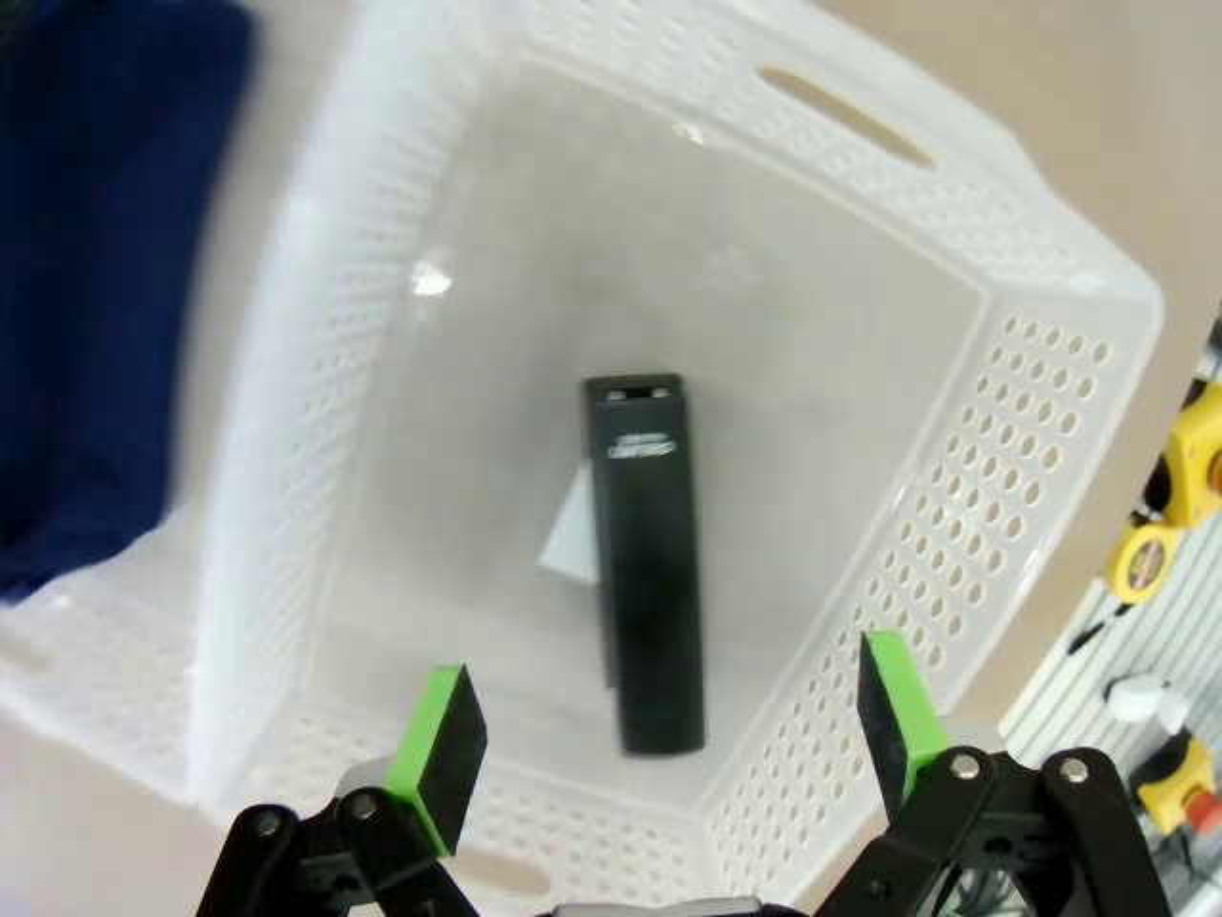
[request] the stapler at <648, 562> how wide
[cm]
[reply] approximately 2.9 centimetres
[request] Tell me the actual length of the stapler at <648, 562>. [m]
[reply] approximately 0.119 metres
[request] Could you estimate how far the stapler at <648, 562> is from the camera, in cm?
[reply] approximately 19.8 centimetres
